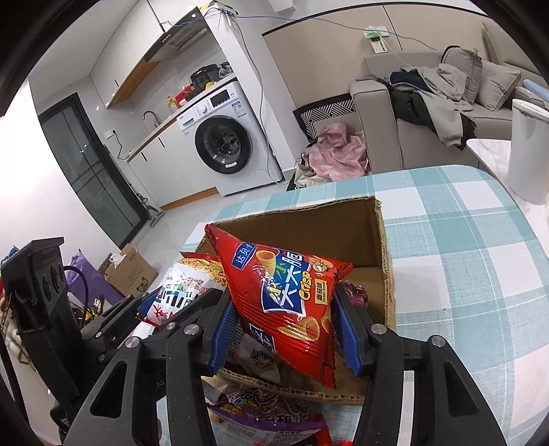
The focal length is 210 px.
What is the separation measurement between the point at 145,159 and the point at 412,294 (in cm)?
302.8

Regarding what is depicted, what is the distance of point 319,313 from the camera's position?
94 millimetres

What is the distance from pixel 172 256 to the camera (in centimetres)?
175.1

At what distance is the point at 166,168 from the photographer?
2.259m

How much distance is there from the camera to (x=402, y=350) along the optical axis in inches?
2.38

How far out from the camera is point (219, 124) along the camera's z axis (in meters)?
1.674

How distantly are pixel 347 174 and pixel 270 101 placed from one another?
0.962 metres

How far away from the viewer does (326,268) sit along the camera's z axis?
113 millimetres

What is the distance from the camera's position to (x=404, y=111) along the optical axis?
92.1 cm

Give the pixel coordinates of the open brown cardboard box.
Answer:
[377,240]

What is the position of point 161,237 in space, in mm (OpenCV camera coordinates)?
(-1450, 0, 2200)

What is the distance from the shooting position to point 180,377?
0.049 metres

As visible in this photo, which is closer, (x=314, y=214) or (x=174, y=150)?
(x=314, y=214)

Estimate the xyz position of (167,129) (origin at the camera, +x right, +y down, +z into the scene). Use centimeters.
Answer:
(-129.2, -119.5, 184.3)

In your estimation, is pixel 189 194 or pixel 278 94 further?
pixel 189 194

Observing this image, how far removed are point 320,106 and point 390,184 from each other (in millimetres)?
2100

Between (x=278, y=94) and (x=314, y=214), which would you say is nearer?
(x=314, y=214)

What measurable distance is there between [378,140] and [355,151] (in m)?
0.402
